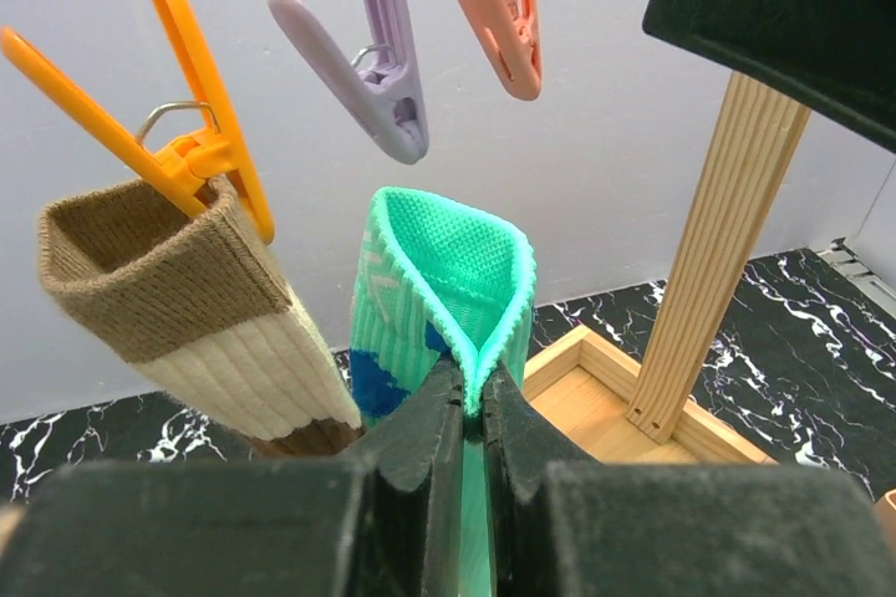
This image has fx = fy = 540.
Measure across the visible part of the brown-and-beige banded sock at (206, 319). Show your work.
Actual span ≈ 4.1 cm
Edges: (132, 365), (283, 274)
Span in the image = √((283 − 132)² + (365 − 274)²) = 176 px
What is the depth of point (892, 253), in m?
0.734
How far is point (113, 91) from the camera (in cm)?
42.0
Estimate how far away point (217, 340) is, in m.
0.127
